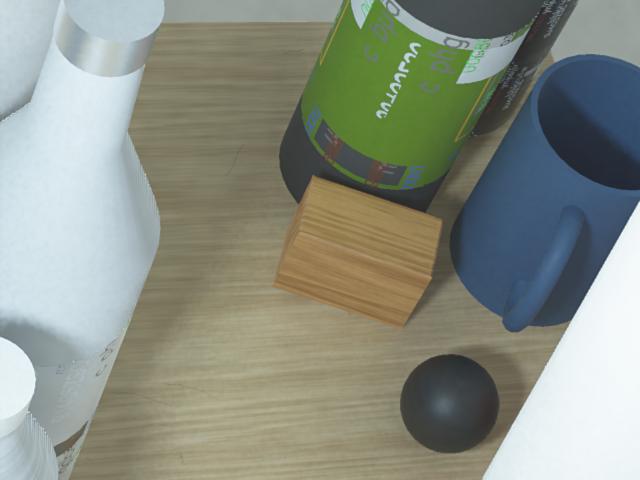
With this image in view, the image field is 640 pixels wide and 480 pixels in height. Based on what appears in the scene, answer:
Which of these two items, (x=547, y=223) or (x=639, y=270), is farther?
(x=547, y=223)

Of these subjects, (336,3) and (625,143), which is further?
(336,3)

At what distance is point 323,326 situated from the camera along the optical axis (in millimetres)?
942

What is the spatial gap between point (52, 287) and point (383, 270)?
0.260 meters

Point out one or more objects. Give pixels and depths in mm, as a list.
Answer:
- ball (449, 403): 891 mm
- mug (552, 198): 901 mm

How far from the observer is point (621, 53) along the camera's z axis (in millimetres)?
2046

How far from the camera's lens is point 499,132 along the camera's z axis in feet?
3.384

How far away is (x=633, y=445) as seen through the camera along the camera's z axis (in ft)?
1.866

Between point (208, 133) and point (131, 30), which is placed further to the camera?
point (208, 133)

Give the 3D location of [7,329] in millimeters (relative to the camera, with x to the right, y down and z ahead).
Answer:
(-103, 30, 702)

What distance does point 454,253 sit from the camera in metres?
0.978

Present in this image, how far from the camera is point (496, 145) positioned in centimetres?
102.6

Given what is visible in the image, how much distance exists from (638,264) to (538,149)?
1.168 ft

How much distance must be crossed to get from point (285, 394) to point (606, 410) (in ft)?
1.188

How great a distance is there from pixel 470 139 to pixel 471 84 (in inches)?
5.54

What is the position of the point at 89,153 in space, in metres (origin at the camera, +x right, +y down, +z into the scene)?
(-0.071, -0.027, 0.656)

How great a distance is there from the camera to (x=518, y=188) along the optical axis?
3.000 ft

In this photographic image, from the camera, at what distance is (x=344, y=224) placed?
0.918 meters
